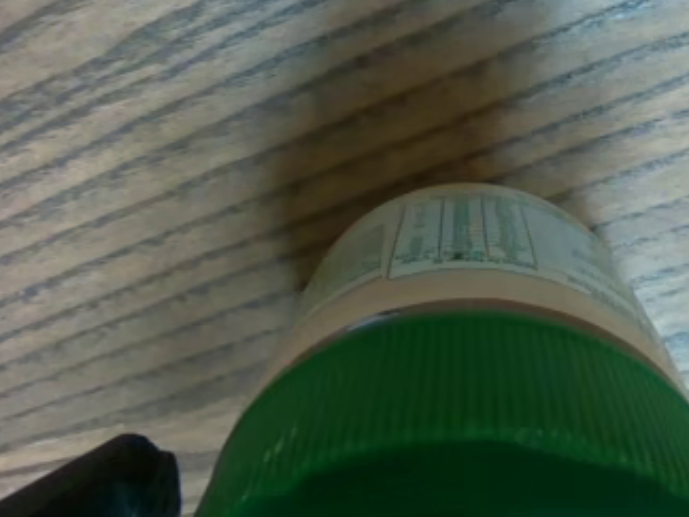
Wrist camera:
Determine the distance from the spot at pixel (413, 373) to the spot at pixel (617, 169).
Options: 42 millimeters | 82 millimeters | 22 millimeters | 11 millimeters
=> 82 millimeters
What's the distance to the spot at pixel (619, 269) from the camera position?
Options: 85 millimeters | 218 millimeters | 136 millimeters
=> 136 millimeters
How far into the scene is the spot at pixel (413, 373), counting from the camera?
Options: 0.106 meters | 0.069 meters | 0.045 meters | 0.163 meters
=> 0.069 meters
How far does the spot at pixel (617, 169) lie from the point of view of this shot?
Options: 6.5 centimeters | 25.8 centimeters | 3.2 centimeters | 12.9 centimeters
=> 12.9 centimeters
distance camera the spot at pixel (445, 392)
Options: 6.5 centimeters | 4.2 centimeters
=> 6.5 centimeters
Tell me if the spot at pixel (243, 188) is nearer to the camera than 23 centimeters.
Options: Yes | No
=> Yes
